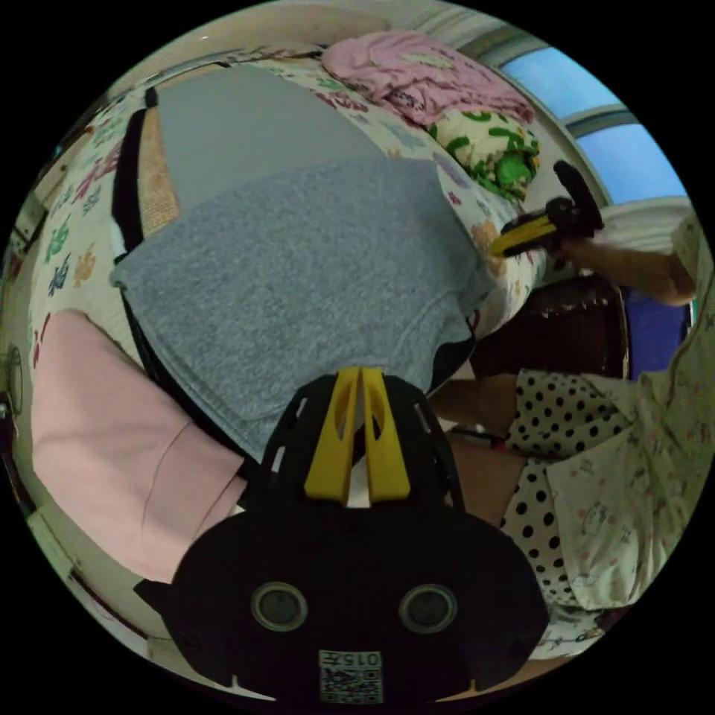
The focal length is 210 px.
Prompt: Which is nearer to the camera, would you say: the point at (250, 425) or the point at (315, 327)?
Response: The point at (250, 425).

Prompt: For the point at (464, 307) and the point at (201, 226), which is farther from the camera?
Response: The point at (464, 307).

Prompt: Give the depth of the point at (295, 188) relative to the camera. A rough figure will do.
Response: 29 cm.

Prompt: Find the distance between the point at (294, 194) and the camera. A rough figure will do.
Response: 29 cm.

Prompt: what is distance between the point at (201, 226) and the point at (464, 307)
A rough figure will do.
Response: 56 cm.

